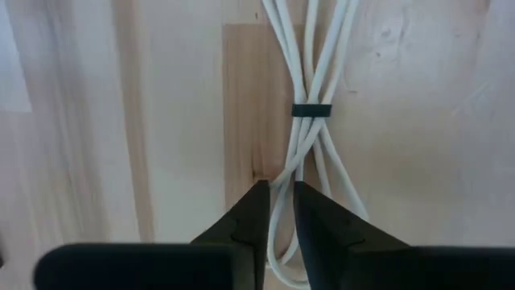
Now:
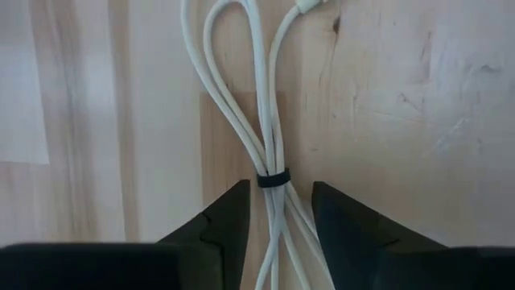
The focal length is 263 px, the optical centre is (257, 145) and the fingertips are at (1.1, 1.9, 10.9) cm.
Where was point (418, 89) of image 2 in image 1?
[475, 21]
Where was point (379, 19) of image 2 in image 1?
out of view
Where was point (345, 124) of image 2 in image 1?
[389, 64]
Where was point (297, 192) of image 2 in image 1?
[330, 136]
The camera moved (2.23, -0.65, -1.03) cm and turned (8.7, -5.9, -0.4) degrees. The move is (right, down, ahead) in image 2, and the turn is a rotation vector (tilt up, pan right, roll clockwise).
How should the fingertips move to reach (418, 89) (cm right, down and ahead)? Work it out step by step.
In image 1: (475, 21)
Lens distortion: small
Without the rotation = (475, 21) rotated by (-8.7, 5.9, 0.4) degrees = (510, 59)
Parallax in x = 510 - 418 = 92 px
Pixels from centre = 510 - 257 = 253 px
Depth = (focal length · move right - pixels from centre · move ahead) / parallax = (263 · 2.23 - 253 · (-1.03)) / 92 = (586.49 - (-260.59)) / 92 = 847.08 / 92 = 9.2 cm
Right of the camera = (x - centre x) · depth / focal length = (418 - 257) · 9.2 / 263 = 5.6 cm
Down from the camera = (y - centre y) · depth / focal length = (89 - 145) · 9.2 / 263 = -2.0 cm
Offset = (right, down, depth) - fingertips = (5.6, -2.0, 9.2) - (1.1, 1.9, 10.9) = (4.5, -3.9, -1.7) cm
Would the fingertips close on that exact spot? no
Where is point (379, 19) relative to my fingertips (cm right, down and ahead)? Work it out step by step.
In image 1: out of view, so can't triangulate
Depth by eye ≈ 9.2 cm
Right of the camera = (x - centre x) · depth / focal length = (379 - 257) · 9.2 / 263 = 4.3 cm
Down from the camera = (y - centre y) · depth / focal length = (19 - 145) · 9.2 / 263 = -4.4 cm
Offset = (right, down, depth) - fingertips = (4.3, -4.4, 9.2) - (1.1, 1.9, 10.9) = (3.2, -6.3, -1.7) cm
Would the fingertips close on that exact spot? no
